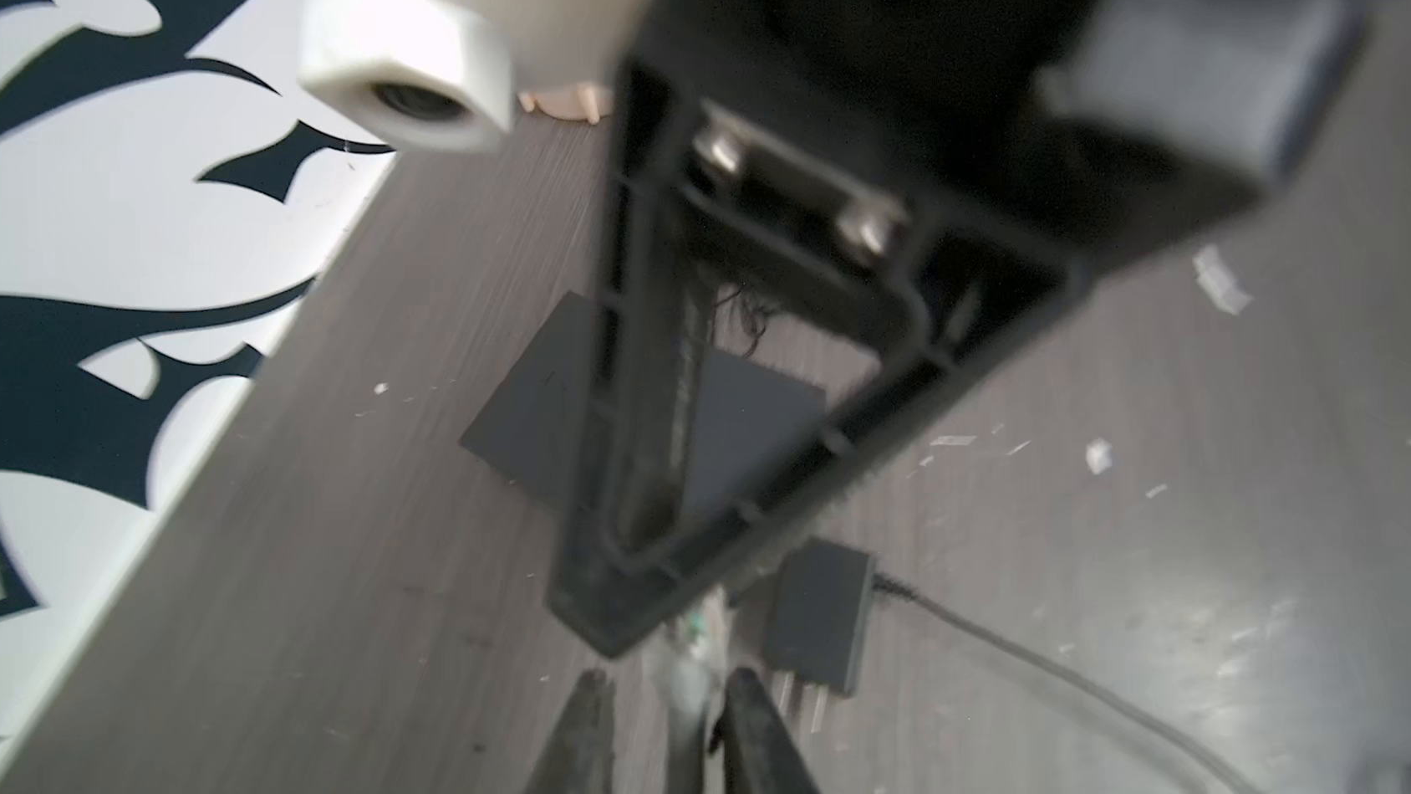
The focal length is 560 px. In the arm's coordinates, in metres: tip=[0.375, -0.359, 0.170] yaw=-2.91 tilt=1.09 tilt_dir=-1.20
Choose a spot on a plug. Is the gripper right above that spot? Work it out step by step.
Plug: at (696, 634)
Going straight down, the gripper lands at: (765, 759)
Gap right in the picture ≈ 0.008 m, after correcting for the viewing angle (in raw pixels, the point is left of the landing spot)
Gap up in the picture ≈ 0.009 m
Picture right, in the arm's axes = (cos(yaw), sin(yaw)) = (cos(-2.91), sin(-2.91)) = (-0.973, -0.230)
Picture up, in the arm's axes = (-sin(yaw), cos(yaw)) = (0.230, -0.973)
Move = gap right × picture right + gap up × picture up = 0.008 × (-0.973, -0.230) + 0.009 × (0.230, -0.973) = (-0.006, -0.011) m
Target = tip + move = (0.375, -0.359) + (-0.006, -0.011) = (0.369, -0.370) m
Distance to move = √((-0.006)² + (-0.011)²) = 0.013 m
Lined up (within 0.02 m)? 0.013 < 0.02, so yes
